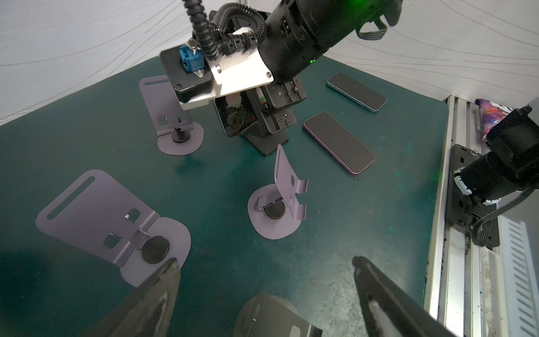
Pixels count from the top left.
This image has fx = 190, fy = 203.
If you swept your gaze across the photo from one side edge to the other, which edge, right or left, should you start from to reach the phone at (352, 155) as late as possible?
left

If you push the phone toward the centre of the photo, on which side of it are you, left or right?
right

